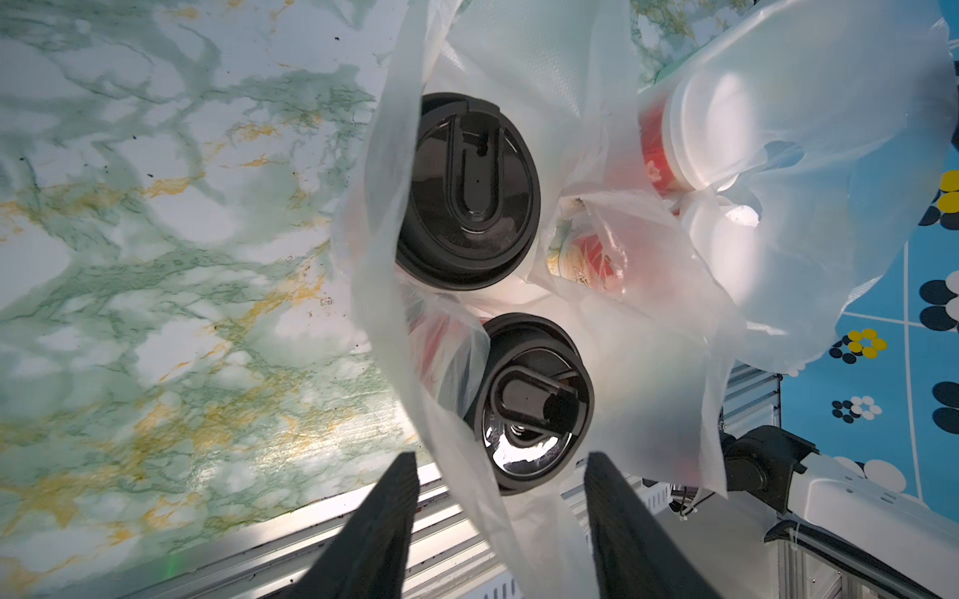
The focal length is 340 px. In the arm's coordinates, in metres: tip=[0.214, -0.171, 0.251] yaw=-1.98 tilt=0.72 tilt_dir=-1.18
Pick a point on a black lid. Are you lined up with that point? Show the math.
Black lid: at (531, 410)
Spot straight below the gripper: (357, 348)
Gap right in the picture: about 0.054 m
Gap up in the picture: about -0.008 m
Picture right, in the arm's axes = (cos(yaw), sin(yaw)) = (cos(-1.98), sin(-1.98)) = (-0.398, -0.917)
Picture up, in the arm's axes = (-sin(yaw), cos(yaw)) = (0.917, -0.398)
Move = gap right * picture right + gap up * picture up = 0.054 * (-0.398, -0.917) + (-0.008) * (0.917, -0.398) = (-0.029, -0.046) m
New position = tip + move = (0.214, -0.171) + (-0.029, -0.046) = (0.185, -0.217) m
Length of the move = sqrt((-0.029)^2 + (-0.046)^2) = 0.054 m
Lined up (within 0.02 m)? 0.054 >= 0.02, so no
